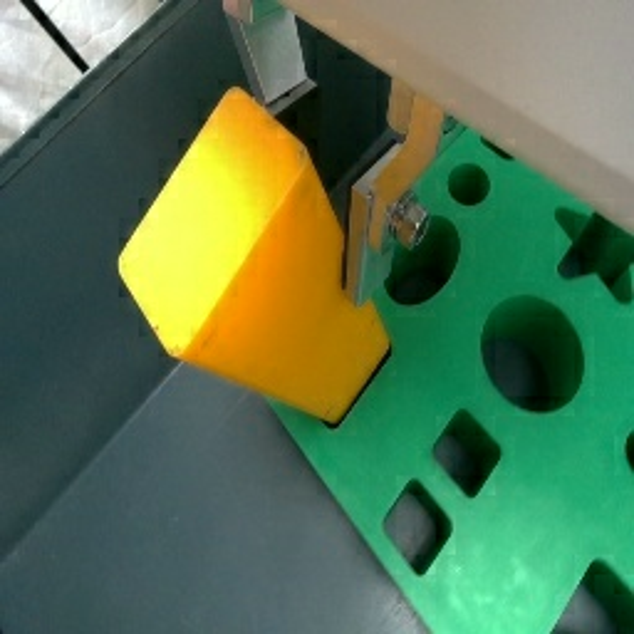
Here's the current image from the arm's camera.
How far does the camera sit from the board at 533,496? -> 19.1 cm
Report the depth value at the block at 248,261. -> 10.8 cm
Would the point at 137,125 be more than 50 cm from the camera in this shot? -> No
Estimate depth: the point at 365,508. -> 20.2 cm
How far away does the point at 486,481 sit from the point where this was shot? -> 19.7 cm
